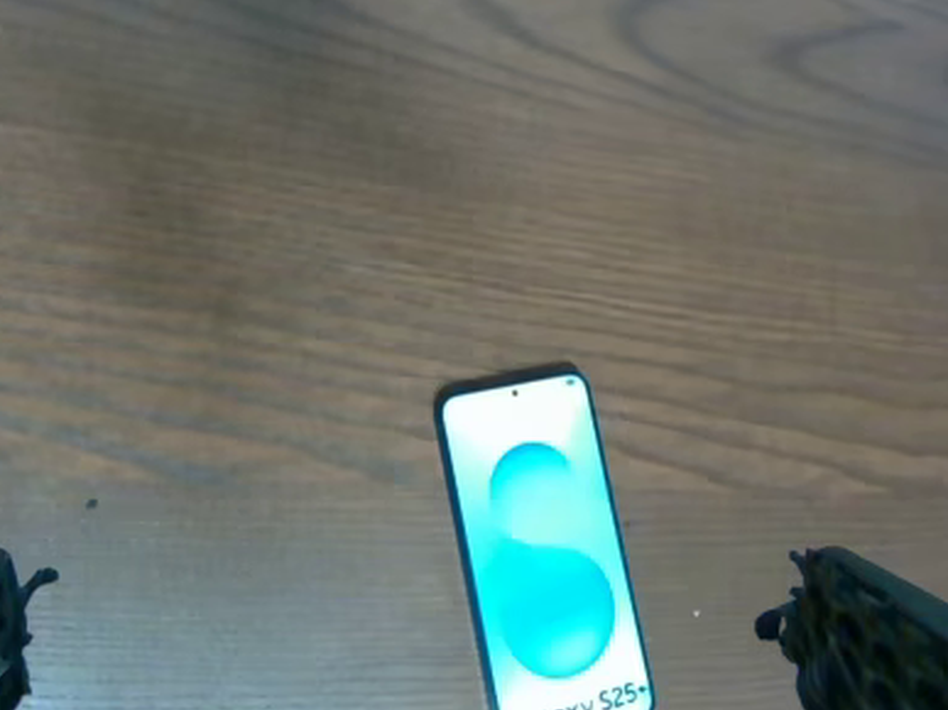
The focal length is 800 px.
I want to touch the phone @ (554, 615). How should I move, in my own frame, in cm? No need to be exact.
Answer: right by 7 / down by 20 / forward by 18
